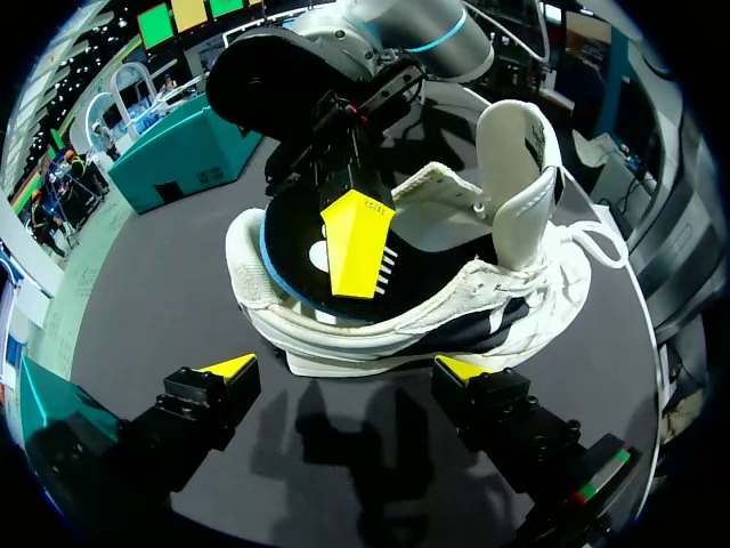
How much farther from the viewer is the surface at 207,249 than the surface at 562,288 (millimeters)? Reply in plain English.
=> About 144 mm further away.
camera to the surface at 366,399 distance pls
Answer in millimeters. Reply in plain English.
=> It's about 165 mm away.
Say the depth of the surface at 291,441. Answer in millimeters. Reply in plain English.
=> The depth is 149 mm.
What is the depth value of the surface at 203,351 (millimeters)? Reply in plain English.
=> Depth: 195 mm.
